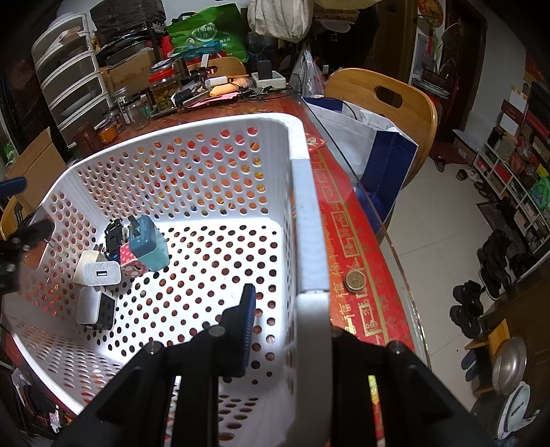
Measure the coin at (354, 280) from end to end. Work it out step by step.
Actual size ≈ 2.3 cm
Edges: (348, 271), (361, 290)
Size in pixels = √((361 - 348)² + (290 - 271)²) = 23 px
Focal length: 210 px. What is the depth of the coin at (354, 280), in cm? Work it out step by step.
Depth = focal length × actual size / size in pixels = 210 × 2.3 / 23 = 21.0 cm
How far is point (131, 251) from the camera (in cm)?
17.2
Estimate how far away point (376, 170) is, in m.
0.473
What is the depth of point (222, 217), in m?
0.237
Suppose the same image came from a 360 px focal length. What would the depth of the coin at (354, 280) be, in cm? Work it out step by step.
Depth = focal length × actual size / size in pixels = 360 × 2.3 / 23 = 36.0 cm
